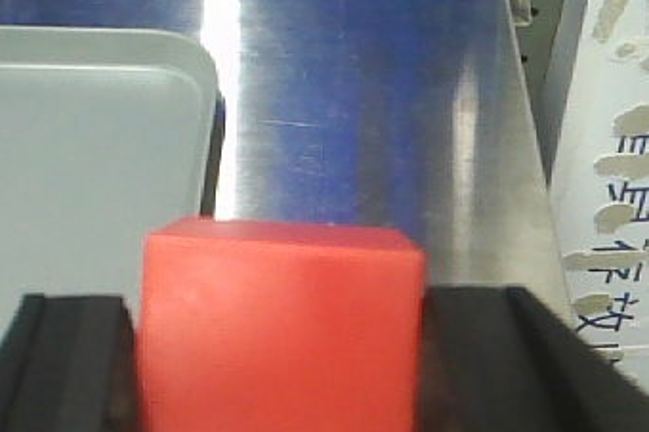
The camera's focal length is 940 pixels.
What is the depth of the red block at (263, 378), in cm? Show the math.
Real size ≈ 3.1 cm
Endpoints: (137, 371), (417, 387)
Size in the image = √((417 − 137)² + (387 − 371)²) = 280 px
Depth = focal length × real size ÷ size in the image = 940 × 3.1 ÷ 280 = 10.4 cm
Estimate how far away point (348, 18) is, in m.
0.475
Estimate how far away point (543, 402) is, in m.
0.092
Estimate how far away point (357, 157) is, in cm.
40.2
